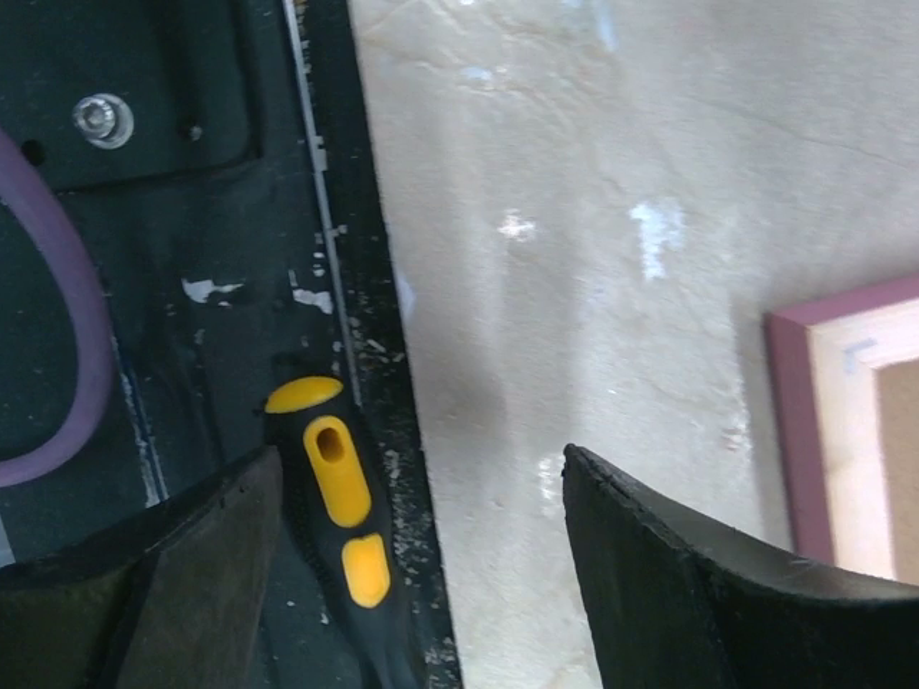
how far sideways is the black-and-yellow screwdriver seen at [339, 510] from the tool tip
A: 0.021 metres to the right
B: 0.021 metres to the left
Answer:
B
